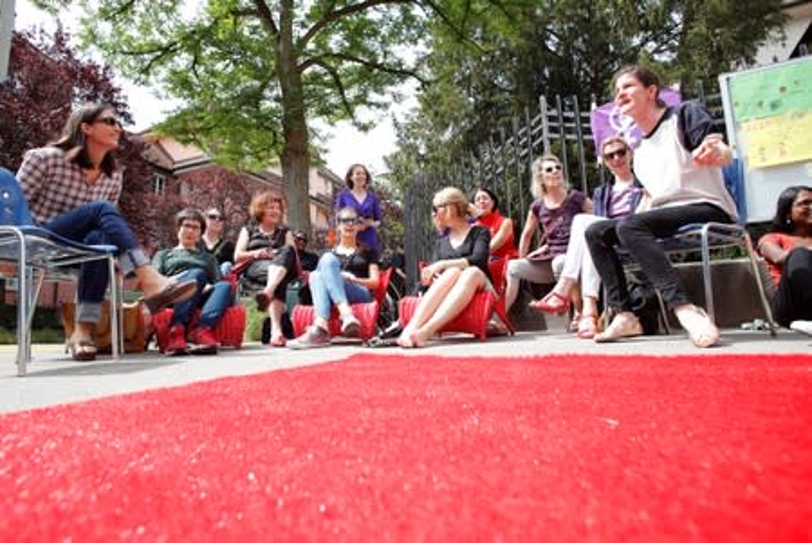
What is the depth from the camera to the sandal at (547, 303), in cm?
350.8
